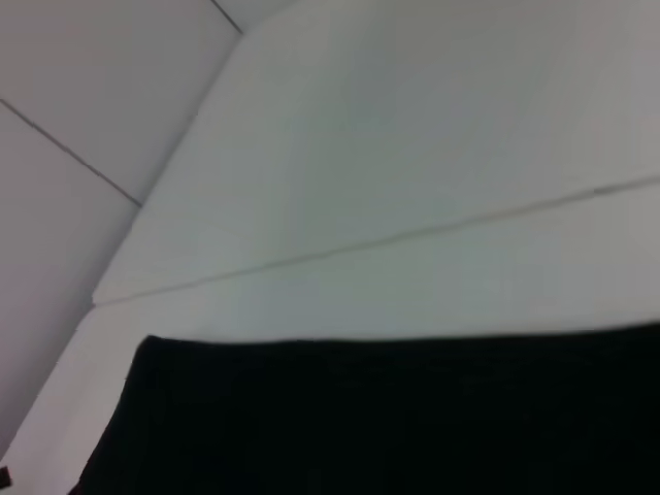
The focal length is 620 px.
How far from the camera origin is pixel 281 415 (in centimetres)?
44.9

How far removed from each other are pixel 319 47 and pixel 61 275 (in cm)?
48.0

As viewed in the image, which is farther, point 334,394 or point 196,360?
point 196,360

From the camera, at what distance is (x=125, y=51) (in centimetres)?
97.1

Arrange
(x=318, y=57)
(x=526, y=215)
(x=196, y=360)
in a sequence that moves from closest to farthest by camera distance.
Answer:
(x=526, y=215) < (x=196, y=360) < (x=318, y=57)

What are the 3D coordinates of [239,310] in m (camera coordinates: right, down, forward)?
(-0.089, 0.057, 0.577)

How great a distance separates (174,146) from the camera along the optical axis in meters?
1.025

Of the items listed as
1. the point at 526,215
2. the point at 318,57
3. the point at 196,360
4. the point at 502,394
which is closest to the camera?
the point at 502,394

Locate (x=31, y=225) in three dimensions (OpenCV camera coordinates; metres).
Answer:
(-0.416, -0.033, 0.862)

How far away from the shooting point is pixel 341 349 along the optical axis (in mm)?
449

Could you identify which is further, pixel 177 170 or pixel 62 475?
pixel 177 170

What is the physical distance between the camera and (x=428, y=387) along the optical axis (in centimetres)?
37.4

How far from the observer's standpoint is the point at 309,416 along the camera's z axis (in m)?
0.428

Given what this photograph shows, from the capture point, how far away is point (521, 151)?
1.471 ft

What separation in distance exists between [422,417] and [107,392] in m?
0.422

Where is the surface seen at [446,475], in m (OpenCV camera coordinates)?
(0.058, 0.119, 0.332)

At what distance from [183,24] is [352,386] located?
2.714ft

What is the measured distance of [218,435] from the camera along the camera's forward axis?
481 mm

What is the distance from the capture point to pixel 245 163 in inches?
30.66

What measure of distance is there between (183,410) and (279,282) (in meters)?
0.137

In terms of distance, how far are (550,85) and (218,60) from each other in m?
0.751

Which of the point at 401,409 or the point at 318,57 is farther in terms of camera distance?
the point at 318,57

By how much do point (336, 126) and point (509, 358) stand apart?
1.272 ft
